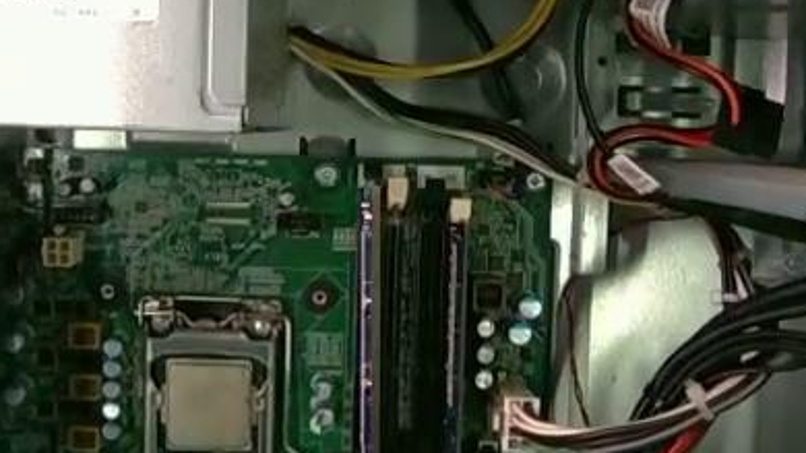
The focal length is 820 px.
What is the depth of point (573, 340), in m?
0.30
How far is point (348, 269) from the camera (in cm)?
28.7
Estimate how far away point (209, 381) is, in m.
0.28
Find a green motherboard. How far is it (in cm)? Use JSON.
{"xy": [125, 352], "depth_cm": 28.8}
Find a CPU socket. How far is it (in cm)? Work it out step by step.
Pixel: (211, 346)
Edges: (147, 388), (277, 394)
Apparent span = sqrt((277 - 147)^2 + (394 - 388)^2) = 130 px
True span ≈ 4.5 cm
Distance = focal length * true span / apparent span = 820 * 4.5 / 130 = 28.4 cm
